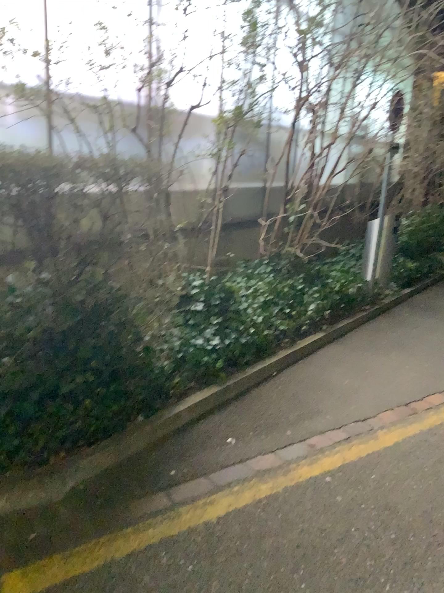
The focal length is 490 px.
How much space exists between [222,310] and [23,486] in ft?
6.30

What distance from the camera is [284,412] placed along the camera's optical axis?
10.2 feet

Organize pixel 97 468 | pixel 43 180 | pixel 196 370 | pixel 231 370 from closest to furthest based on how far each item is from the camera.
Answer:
pixel 43 180 < pixel 97 468 < pixel 196 370 < pixel 231 370

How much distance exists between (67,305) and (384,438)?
1.98m

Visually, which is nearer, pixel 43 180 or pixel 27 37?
pixel 43 180

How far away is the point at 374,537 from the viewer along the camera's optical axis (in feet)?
6.92

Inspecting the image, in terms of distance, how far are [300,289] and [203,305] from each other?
1.38m

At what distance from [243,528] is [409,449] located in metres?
1.22

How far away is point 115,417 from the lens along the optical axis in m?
2.62

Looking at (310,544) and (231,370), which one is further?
(231,370)

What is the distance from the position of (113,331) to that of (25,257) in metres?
0.61

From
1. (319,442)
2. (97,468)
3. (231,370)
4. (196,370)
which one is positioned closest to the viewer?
(97,468)

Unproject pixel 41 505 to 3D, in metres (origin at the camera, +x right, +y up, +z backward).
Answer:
(-0.78, -0.94, -2.15)

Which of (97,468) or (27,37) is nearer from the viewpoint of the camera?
(97,468)

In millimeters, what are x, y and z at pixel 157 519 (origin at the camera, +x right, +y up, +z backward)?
(-276, -986, -2123)

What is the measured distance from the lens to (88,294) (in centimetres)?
226

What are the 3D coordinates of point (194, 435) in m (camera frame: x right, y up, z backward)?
(-0.15, -0.82, -2.77)

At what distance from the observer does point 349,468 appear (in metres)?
2.60

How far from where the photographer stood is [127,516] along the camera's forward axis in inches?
83.7

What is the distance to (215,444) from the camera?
2.71 m

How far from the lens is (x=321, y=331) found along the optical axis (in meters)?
4.40

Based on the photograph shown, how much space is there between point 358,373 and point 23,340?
2553 mm

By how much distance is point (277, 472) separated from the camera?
2.52 metres
